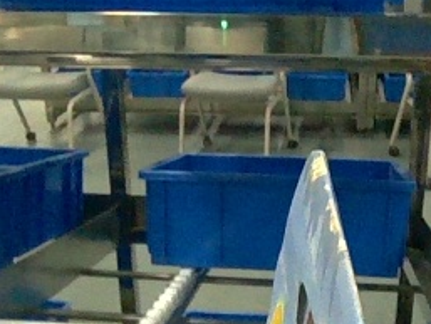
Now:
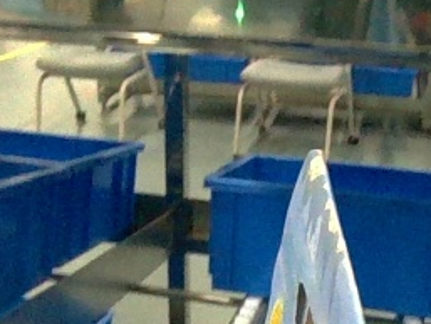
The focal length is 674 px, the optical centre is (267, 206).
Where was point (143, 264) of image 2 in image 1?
[94, 251]
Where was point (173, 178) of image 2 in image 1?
[116, 180]
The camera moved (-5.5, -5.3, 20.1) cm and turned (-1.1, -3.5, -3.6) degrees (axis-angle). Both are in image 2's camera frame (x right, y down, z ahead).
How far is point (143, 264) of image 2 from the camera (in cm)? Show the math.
In image 1: (94, 251)
Lens distortion: small
With the camera's turn undone = (94, 251) rotated by (1.1, 3.5, 3.6) degrees = (135, 228)
Shift in y = 228 - 264 = -36 px
Pixels from centre = 228 - 206 = 22 px
Depth = (focal length * move down - pixels from centre * move ahead) / shift = (674 * (-5.3) - 22 * 20.1) / (-36) = (-3572.2 - 442.2) / (-36) = -4014.4 / (-36) = 111.5 cm
